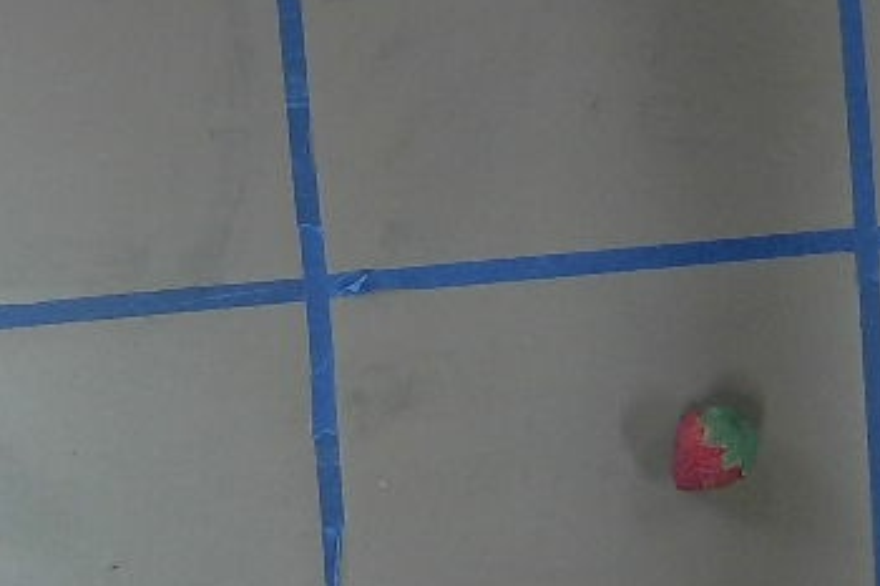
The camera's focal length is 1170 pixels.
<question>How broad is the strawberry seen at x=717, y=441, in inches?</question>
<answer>About 1.3in</answer>
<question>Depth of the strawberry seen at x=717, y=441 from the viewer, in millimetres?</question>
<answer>About 469mm</answer>
